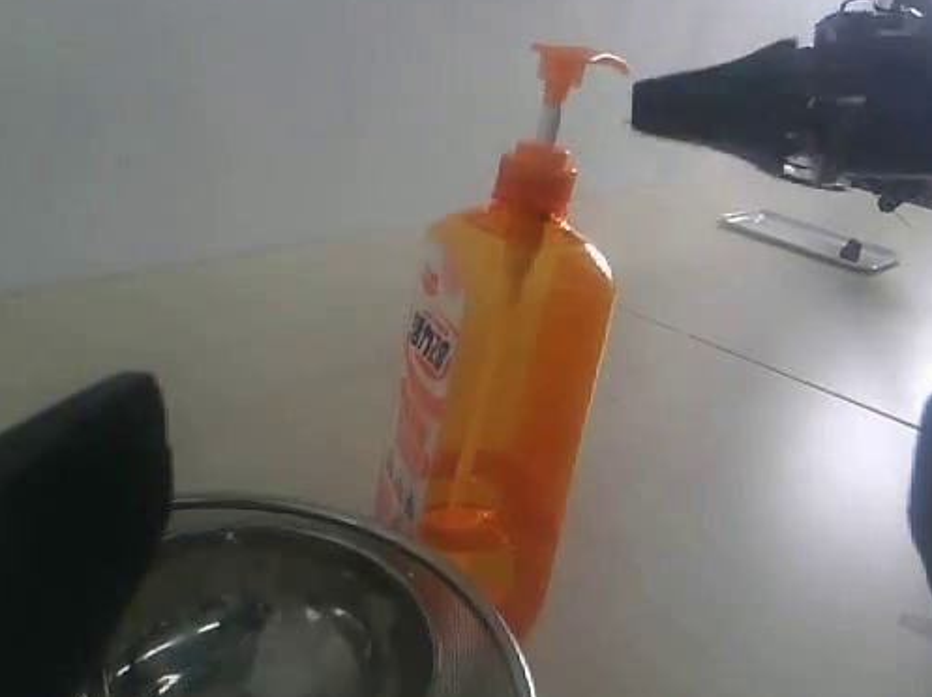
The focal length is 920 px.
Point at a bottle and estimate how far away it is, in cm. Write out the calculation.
Location: (499, 368)
Edge pixels: (413, 310), (602, 355)
Size in the image = sqrt((602 - 413)^2 + (355 - 310)^2) = 194 px
True size ≈ 8.1 cm
Depth = focal length * true size / size in the image = 920 * 8.1 / 194 = 38.4 cm
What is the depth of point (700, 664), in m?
0.456
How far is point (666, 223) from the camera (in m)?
1.284
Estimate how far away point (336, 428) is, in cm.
60.6
